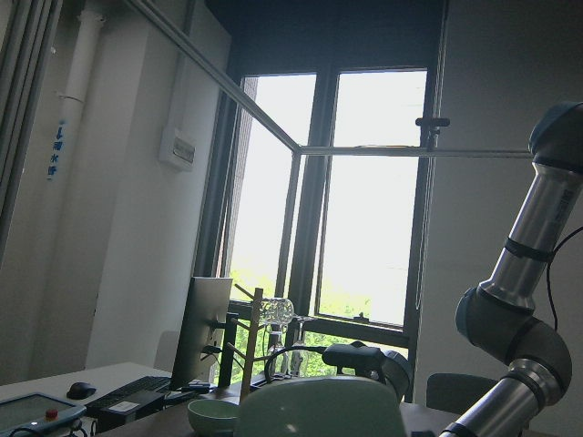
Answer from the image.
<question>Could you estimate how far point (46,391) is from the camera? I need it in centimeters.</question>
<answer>Approximately 139.5 cm</answer>
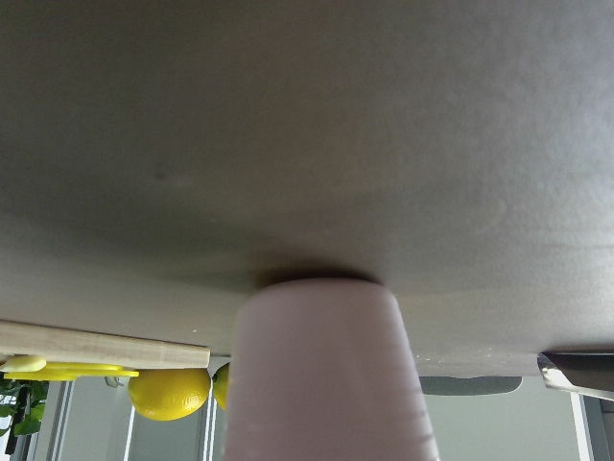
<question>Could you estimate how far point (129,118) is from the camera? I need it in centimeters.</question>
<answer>Approximately 6.5 cm</answer>
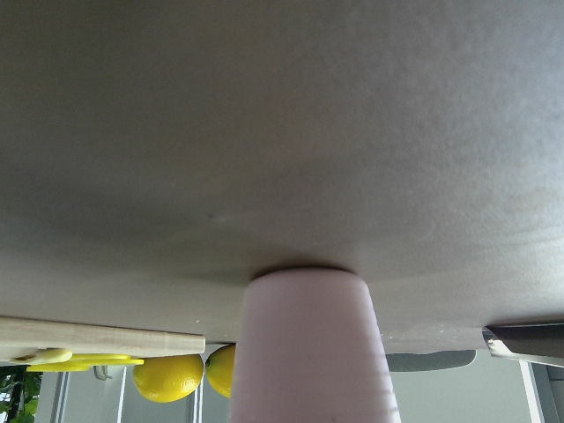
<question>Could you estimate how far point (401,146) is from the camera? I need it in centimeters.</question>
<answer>Approximately 8.3 cm</answer>
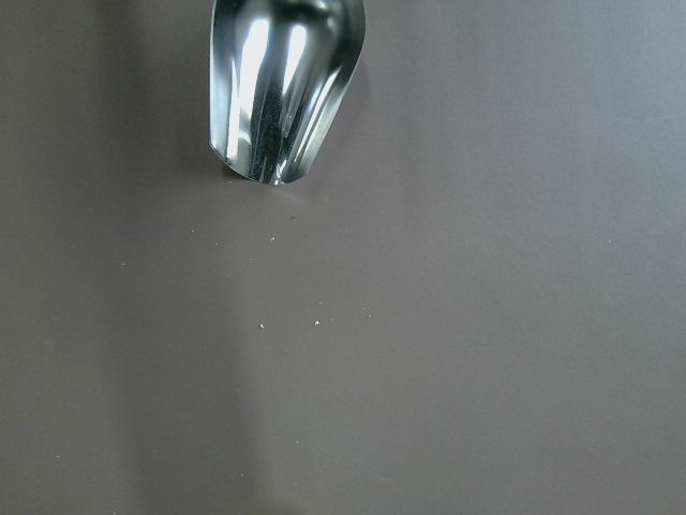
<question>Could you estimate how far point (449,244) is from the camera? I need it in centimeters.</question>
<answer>Approximately 35.7 cm</answer>
